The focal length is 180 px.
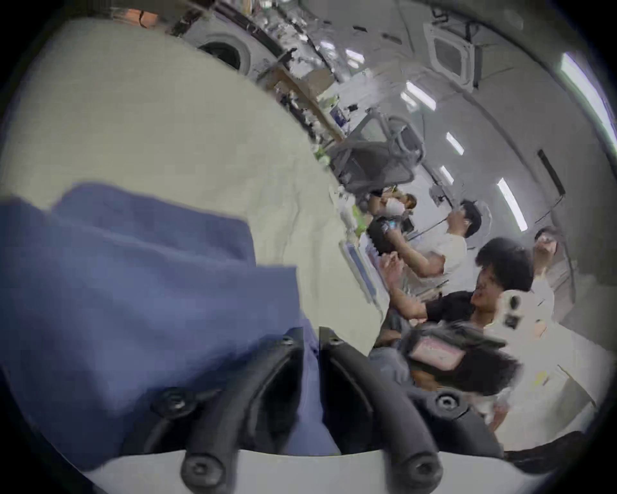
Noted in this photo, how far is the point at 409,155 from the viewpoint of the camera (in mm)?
884

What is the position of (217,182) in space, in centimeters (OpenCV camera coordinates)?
(-9.7, -6.9, 17.2)

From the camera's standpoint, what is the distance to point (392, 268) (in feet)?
2.061

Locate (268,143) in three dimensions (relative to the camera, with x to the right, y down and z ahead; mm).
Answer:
(-88, -225, 351)

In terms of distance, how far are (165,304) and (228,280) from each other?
0.173 ft

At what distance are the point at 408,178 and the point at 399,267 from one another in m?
0.673

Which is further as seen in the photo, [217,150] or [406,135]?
[406,135]

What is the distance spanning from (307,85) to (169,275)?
155.0cm

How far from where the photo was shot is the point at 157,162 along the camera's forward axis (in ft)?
0.373

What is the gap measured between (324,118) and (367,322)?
1.556 m

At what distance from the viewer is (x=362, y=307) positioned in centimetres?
34.3

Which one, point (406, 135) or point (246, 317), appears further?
point (406, 135)

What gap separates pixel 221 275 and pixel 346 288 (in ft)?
0.808

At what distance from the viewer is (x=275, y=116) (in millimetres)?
564

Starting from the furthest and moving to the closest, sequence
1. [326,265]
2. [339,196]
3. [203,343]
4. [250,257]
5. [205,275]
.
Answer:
[339,196]
[326,265]
[250,257]
[205,275]
[203,343]

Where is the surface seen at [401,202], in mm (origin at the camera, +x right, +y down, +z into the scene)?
(1023, -492, 1811)

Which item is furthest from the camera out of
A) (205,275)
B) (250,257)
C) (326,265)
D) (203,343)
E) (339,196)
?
(339,196)

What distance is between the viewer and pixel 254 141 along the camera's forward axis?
29.8 centimetres

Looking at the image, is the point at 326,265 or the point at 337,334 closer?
the point at 337,334

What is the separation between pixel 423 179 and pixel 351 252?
234.03 inches

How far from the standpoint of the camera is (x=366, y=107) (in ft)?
16.967

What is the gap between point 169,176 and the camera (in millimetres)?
122

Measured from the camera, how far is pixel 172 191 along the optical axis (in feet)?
0.393
